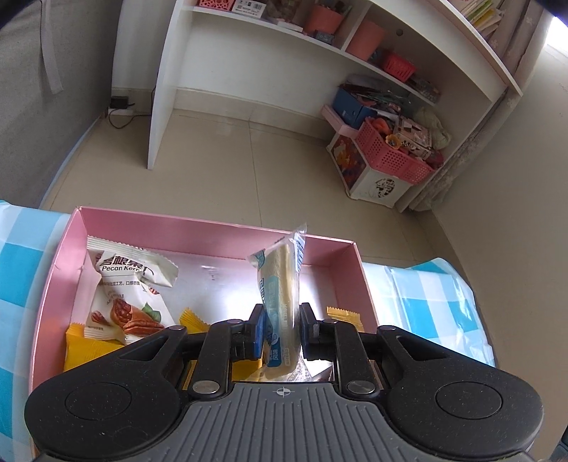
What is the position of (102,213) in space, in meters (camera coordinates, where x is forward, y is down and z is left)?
(0.169, -0.025, 0.141)

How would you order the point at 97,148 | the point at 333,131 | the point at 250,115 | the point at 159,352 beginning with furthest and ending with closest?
the point at 333,131
the point at 250,115
the point at 97,148
the point at 159,352

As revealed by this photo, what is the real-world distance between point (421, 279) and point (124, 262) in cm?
35.5

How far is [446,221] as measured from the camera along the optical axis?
94.7 cm

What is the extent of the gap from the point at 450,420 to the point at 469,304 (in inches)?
16.17

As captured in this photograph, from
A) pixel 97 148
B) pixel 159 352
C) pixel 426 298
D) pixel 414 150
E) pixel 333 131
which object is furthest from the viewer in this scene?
pixel 333 131

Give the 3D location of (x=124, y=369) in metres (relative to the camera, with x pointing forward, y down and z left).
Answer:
(0.061, 0.036, 0.047)

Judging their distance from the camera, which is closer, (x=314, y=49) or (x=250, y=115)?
(x=314, y=49)

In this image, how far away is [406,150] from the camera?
0.78 metres

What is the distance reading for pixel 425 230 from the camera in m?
1.03

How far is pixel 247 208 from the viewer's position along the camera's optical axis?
75.2 cm

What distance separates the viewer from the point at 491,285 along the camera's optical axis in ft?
2.41

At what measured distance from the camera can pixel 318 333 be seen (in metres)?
0.10

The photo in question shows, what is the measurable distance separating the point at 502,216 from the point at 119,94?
1.46m

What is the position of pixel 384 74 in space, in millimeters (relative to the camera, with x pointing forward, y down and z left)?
(746, -604, -354)

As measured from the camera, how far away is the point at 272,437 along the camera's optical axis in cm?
4.4

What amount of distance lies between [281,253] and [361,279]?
11.2cm

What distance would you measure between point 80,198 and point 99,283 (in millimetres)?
575

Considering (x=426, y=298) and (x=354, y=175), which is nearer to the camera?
(x=426, y=298)

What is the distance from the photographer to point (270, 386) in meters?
0.06

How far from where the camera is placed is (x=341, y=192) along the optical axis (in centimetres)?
97.8

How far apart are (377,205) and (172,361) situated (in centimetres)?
106.0

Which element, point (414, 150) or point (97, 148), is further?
point (414, 150)
